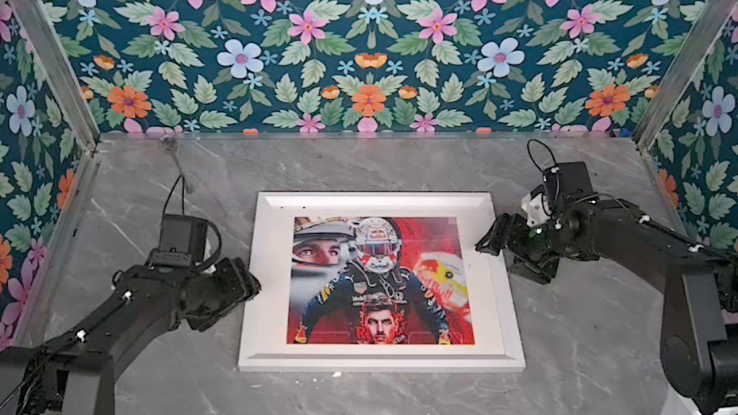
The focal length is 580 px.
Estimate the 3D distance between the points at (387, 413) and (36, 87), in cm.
84.5
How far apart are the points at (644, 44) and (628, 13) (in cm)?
8.9
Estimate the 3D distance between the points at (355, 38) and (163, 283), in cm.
62.0
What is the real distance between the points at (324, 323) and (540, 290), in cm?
37.6
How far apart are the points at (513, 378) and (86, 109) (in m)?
0.963
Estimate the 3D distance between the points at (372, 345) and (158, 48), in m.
0.667
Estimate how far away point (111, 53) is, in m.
1.105
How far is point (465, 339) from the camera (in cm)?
93.2
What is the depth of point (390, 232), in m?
1.061
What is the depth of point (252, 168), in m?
1.174
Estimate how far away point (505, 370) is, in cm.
90.4
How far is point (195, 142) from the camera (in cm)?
122.1
